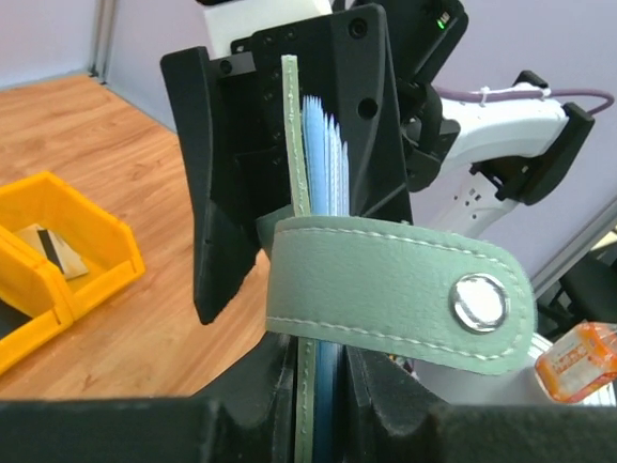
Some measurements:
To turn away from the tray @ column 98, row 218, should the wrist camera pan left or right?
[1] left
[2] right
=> [2]
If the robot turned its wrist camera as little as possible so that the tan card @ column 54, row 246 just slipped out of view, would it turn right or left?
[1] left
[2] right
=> [2]
